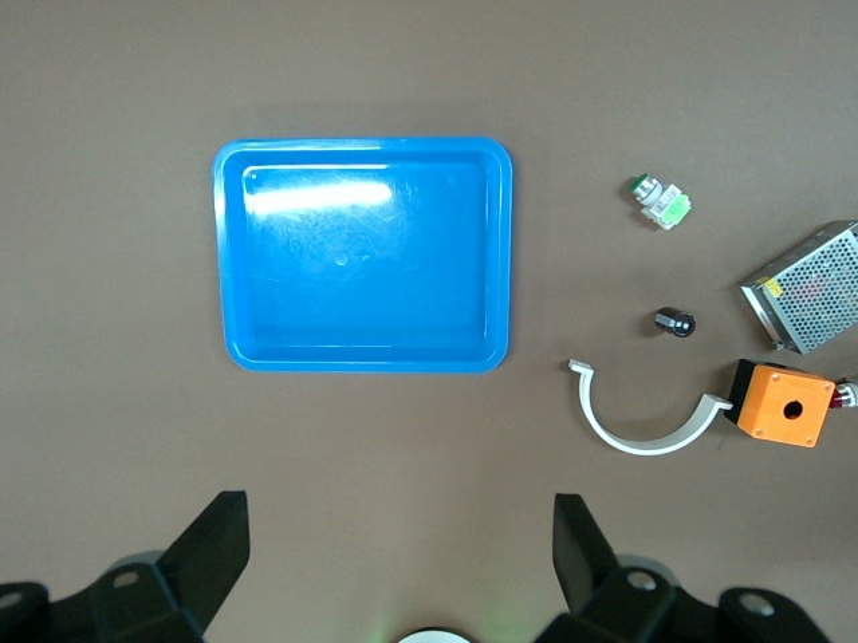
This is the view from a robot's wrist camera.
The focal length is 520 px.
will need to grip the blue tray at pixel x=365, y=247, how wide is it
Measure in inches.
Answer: 13.0 in
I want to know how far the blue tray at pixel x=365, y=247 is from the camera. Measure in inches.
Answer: 24.1 in
